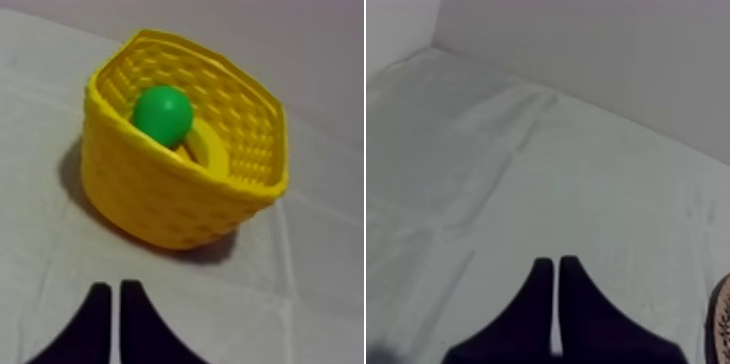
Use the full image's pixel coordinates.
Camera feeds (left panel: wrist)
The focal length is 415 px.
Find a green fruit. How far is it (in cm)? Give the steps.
Position in the image: (162, 115)
Edges: (139, 96), (189, 129)
Size in the image = √((189 − 139)² + (129 − 96)²) = 60 px
Real size ≈ 6.3 cm
Distance from the camera = focal length × real size ÷ size in the image = 415 × 6.3 ÷ 60 = 43.6 cm
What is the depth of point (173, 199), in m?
0.299
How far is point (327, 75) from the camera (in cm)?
60.4
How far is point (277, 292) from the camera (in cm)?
36.7
